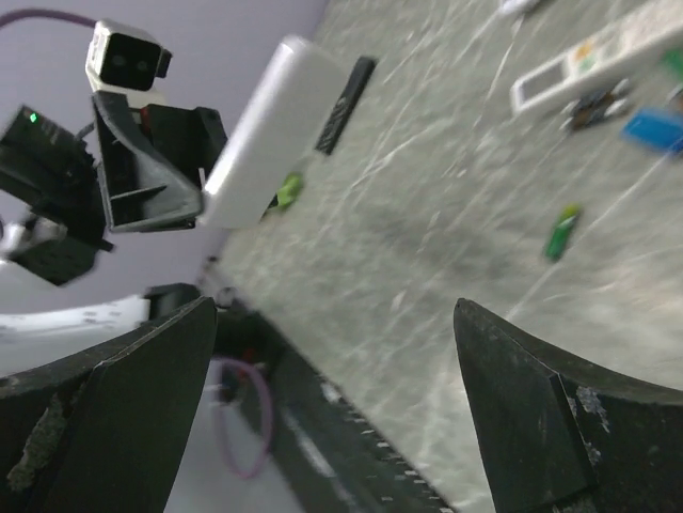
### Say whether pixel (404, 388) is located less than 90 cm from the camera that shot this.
Yes

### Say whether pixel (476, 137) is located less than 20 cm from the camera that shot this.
No

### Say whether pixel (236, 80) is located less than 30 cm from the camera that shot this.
No

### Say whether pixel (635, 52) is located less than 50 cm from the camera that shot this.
Yes

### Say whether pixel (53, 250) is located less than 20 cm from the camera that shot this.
No

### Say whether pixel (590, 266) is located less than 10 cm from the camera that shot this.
No

